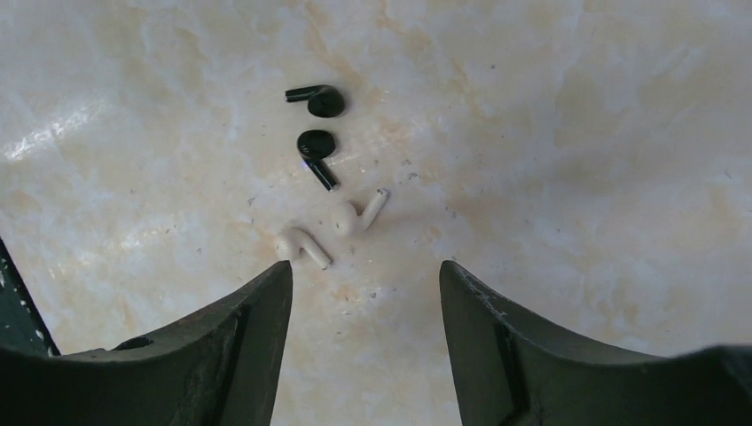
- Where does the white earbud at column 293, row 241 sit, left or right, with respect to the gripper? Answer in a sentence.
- For alignment with the white earbud at column 293, row 241, the direction of travel is left.
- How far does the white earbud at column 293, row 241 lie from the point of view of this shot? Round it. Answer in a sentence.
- In camera coordinates, the white earbud at column 293, row 241 has a depth of 8 inches.
